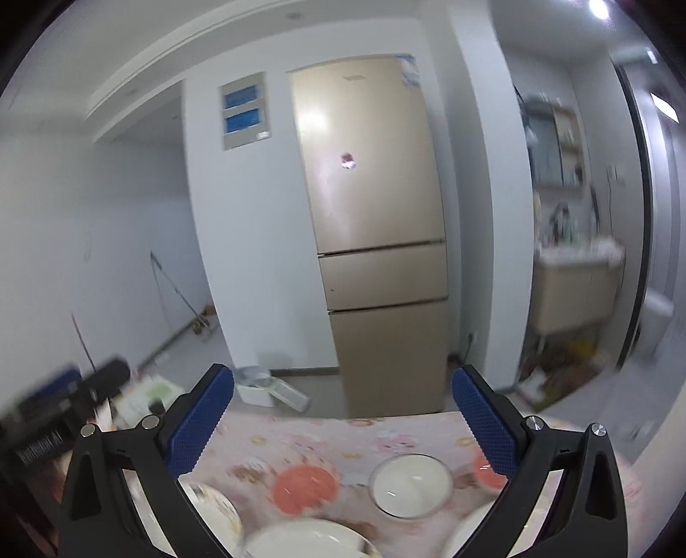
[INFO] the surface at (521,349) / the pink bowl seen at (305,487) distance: 132.3 cm
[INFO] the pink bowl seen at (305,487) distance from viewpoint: 33.4 cm
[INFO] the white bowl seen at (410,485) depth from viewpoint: 29.8 cm
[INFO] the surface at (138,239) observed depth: 215.2 cm
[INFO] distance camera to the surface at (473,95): 82.3 cm
